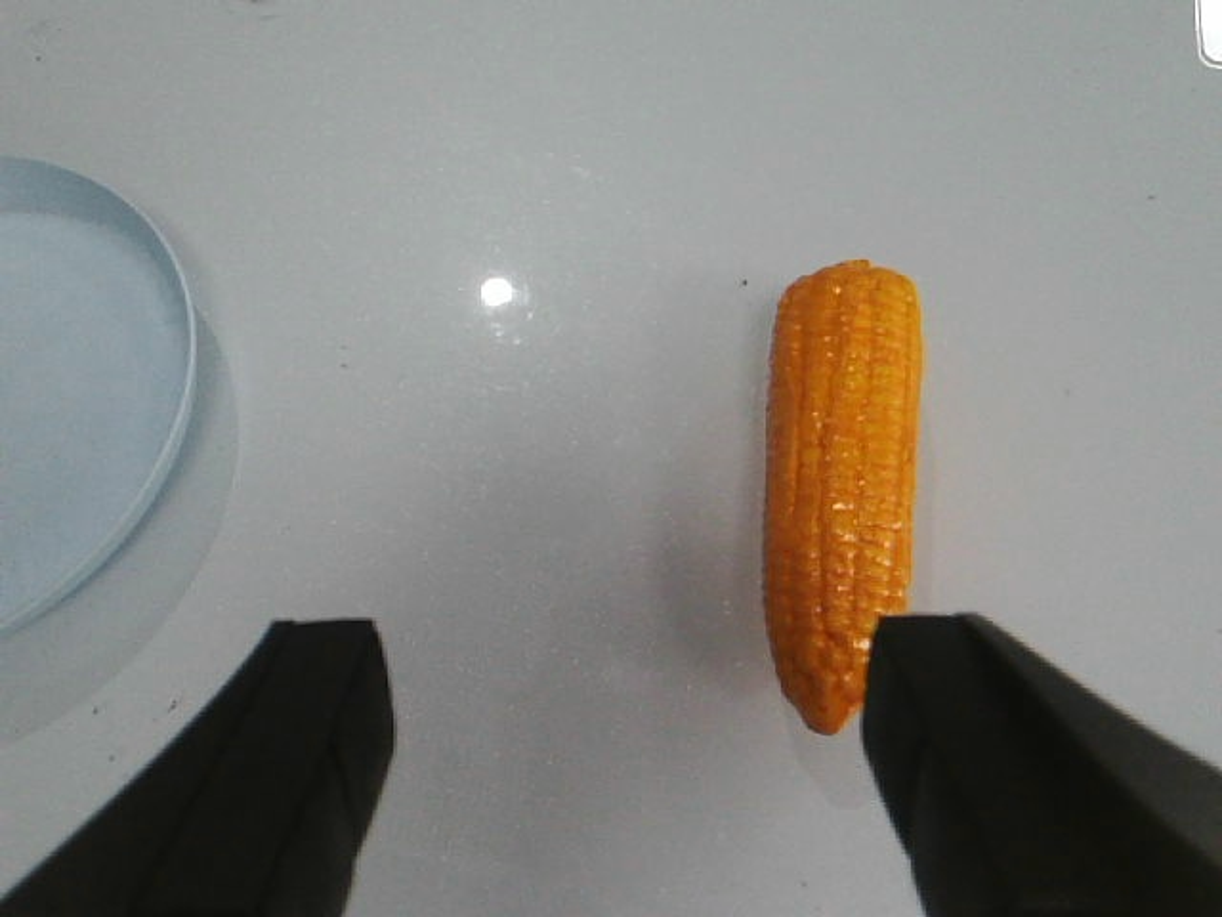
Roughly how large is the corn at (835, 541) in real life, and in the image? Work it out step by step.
Physical size ≈ 13.3 cm
Endpoints: (825, 732), (851, 263)
Size in pixels = √((851 − 825)² + (732 − 263)²) = 470 px
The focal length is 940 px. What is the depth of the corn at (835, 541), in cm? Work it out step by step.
Distance from the camera = focal length × physical size / size in pixels = 940 × 13.3 / 470 = 26.6 cm
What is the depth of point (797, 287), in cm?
28.7
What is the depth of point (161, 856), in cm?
7.4
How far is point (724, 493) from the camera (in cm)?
29.7
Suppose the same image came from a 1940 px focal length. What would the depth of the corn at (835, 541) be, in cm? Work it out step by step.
Distance from the camera = focal length × physical size / size in pixels = 1940 × 13.3 / 470 = 54.9 cm
